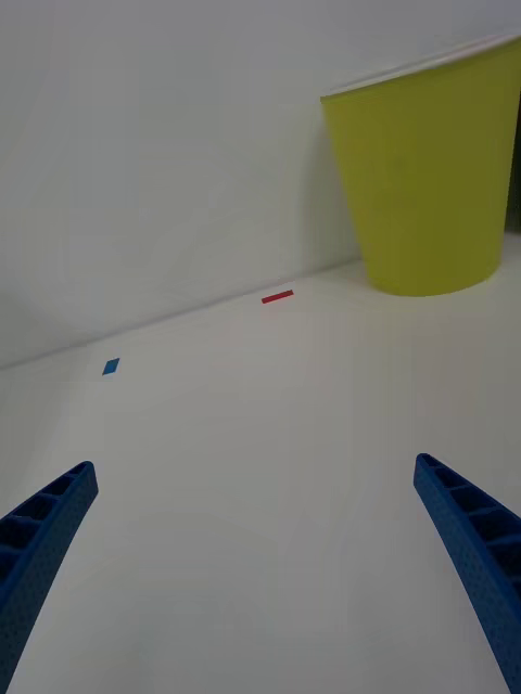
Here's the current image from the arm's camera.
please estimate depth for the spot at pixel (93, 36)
roughly 0.466 m

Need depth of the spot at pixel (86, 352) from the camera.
roughly 0.641 m

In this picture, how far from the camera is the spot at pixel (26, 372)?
roughly 0.646 m

